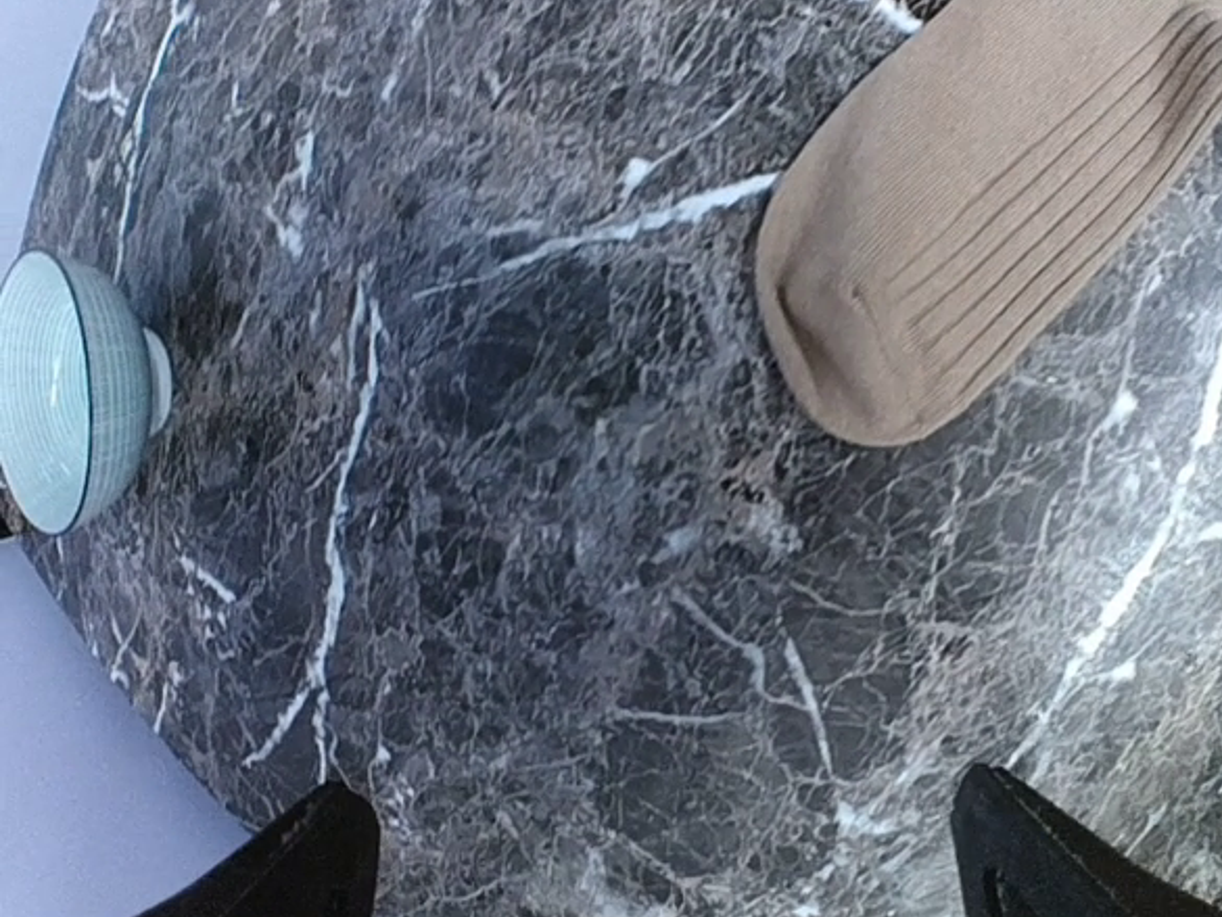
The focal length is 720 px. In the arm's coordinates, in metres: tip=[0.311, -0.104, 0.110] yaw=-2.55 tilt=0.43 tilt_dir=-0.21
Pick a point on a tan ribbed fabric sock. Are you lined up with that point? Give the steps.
Tan ribbed fabric sock: pixel (987, 170)
Spot straight below the gripper: (777, 605)
Offset right in the picture ≈ 0.054 m
Offset up in the picture ≈ 0.112 m
Picture right, in the arm's axes = (cos(yaw), sin(yaw)) = (cos(-2.55), sin(-2.55)) = (-0.830, -0.558)
Picture up, in the arm's axes = (-sin(yaw), cos(yaw)) = (0.558, -0.830)
Move = offset right * picture right + offset up * picture up = 0.054 * (-0.830, -0.558) + 0.112 * (0.558, -0.830) = (0.018, -0.123) m
Goal = tip + move = (0.311, -0.104) + (0.018, -0.123) = (0.329, -0.227) m
Distance to move = sqrt(0.018^2 + (-0.123)^2) = 0.124 m
Lined up (within 0.02 m)? 0.124 >= 0.02, so no
